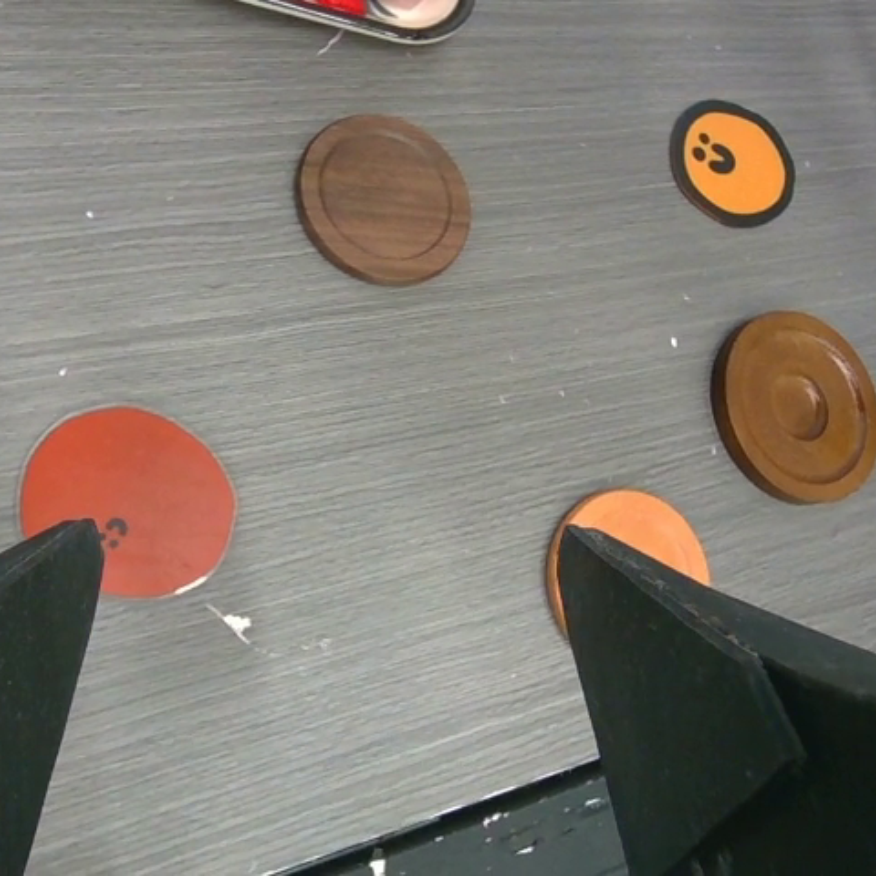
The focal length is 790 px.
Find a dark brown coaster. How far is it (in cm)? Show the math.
Position in the image: (794, 396)
Opposite edges: (748, 324), (844, 496)
Apparent size = √((844 − 748)² + (496 − 324)²) = 197 px
Physical size ≈ 10.8 cm
Depth = focal length × physical size / apparent size = 790 × 10.8 / 197 = 43.3 cm
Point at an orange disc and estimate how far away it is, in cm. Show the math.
Position in the image: (123, 473)
Opposite edges: (43, 439), (218, 562)
Apparent size = √((218 − 43)² + (562 − 439)²) = 214 px
Physical size ≈ 8.7 cm
Depth = focal length × physical size / apparent size = 790 × 8.7 / 214 = 32.1 cm
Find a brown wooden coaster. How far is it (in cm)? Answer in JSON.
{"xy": [382, 183], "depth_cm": 38.5}
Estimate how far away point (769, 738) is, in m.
0.08
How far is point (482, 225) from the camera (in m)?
0.41
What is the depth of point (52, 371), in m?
0.33
